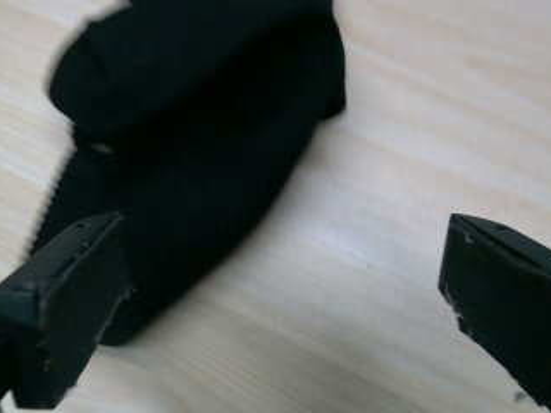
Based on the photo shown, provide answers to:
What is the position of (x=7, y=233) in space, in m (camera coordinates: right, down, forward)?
(-0.109, 0.011, 0.144)

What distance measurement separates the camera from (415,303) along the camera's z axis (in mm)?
143

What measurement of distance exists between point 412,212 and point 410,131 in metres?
0.041

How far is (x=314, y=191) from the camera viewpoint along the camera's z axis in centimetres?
15.9

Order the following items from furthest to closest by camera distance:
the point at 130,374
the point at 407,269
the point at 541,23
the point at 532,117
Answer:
the point at 541,23 → the point at 532,117 → the point at 407,269 → the point at 130,374

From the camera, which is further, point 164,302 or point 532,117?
point 532,117

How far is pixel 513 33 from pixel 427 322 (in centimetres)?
16.2

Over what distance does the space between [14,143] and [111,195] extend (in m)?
0.062

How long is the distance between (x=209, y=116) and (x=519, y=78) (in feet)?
0.500

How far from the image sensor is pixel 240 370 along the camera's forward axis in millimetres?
130

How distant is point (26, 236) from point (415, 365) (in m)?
0.156

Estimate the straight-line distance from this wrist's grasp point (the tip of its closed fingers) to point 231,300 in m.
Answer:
0.042

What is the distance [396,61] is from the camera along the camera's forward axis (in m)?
0.192

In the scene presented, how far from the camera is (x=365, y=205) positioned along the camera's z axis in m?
0.158

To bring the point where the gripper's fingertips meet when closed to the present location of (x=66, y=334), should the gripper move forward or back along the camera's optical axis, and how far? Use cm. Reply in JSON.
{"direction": "back", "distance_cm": 4.9}

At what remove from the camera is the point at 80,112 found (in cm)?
14.4

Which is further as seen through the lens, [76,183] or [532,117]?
[532,117]

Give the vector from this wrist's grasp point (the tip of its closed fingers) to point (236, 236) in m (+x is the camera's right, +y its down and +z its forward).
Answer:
(-0.016, 0.003, 0.032)

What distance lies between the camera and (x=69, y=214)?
136 mm

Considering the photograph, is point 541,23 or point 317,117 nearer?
point 317,117

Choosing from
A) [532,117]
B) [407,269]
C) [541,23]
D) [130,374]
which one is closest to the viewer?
[130,374]

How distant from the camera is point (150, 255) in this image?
0.133m

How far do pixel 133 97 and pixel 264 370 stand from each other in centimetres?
11.5

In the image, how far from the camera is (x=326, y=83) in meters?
0.162

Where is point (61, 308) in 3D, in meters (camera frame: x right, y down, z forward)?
(-0.037, 0.018, 0.061)

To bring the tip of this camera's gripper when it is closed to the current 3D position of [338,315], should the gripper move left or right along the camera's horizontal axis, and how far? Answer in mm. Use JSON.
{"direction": "right", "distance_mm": 22}

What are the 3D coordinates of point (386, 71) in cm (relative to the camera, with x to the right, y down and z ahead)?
(5.4, -6.7, 18.9)
